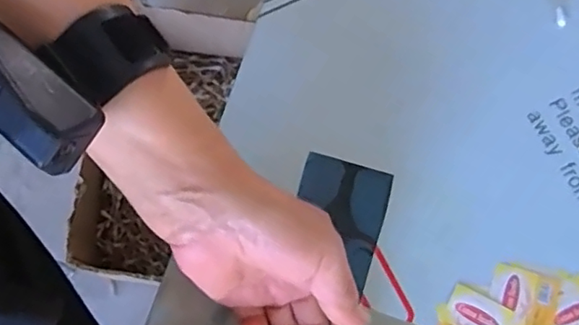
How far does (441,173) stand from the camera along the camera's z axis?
0.40m

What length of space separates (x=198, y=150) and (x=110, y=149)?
42mm

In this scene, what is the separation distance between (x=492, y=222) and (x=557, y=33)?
149 millimetres

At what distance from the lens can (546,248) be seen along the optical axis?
38.7 cm

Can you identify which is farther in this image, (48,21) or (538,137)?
(538,137)

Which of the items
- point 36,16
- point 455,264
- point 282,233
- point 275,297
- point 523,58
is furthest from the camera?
point 523,58

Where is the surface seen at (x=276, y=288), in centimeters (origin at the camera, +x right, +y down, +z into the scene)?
(-0.8, 7.3, 32.9)

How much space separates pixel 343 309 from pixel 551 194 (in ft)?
0.62

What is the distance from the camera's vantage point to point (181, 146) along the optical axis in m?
0.27

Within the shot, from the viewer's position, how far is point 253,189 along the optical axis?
0.28m

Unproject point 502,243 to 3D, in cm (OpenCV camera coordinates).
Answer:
(14.0, 5.4, 38.5)

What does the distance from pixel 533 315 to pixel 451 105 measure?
0.15m

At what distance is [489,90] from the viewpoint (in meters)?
0.41

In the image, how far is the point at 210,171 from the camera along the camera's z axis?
27.6cm

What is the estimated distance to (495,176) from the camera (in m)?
0.40

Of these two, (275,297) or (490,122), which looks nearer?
(275,297)

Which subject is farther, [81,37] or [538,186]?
[538,186]

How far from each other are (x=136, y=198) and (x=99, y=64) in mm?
67

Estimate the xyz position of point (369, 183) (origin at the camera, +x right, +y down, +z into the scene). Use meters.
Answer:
(0.054, 0.014, 0.391)

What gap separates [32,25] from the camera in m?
0.25

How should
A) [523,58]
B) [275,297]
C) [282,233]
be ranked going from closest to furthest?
[282,233]
[275,297]
[523,58]

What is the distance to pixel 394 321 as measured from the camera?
36.8 centimetres
